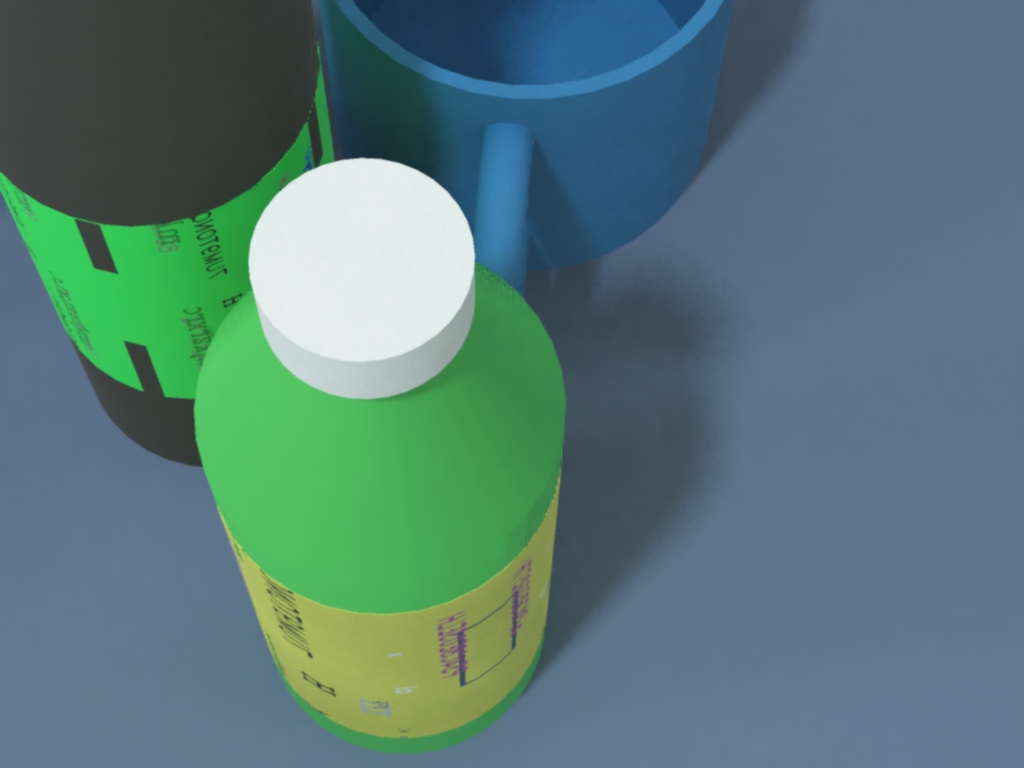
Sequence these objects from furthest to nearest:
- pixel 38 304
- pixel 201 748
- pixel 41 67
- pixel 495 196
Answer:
pixel 38 304 > pixel 201 748 > pixel 495 196 > pixel 41 67

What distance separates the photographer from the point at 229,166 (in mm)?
331

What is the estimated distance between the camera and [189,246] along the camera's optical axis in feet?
1.140

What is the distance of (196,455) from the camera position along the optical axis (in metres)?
0.438

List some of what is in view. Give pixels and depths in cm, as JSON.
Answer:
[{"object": "bottle", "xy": [386, 458], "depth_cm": 29.3}]

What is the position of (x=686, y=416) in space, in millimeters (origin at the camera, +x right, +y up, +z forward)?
(38, -7, 450)

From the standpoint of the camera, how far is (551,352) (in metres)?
0.323

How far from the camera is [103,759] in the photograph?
42.0 cm

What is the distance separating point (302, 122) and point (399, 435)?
76mm

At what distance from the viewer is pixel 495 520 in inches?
12.23

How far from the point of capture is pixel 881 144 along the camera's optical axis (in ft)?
1.564

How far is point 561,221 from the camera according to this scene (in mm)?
442

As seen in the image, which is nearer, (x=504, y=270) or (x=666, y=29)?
(x=504, y=270)

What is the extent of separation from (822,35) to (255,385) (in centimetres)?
23.5

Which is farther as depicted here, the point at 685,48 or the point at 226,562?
the point at 226,562

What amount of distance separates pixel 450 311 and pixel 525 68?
0.715 feet

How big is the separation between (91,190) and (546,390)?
0.080 metres

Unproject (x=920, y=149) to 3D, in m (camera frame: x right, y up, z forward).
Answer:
(0.095, 0.054, 0.476)
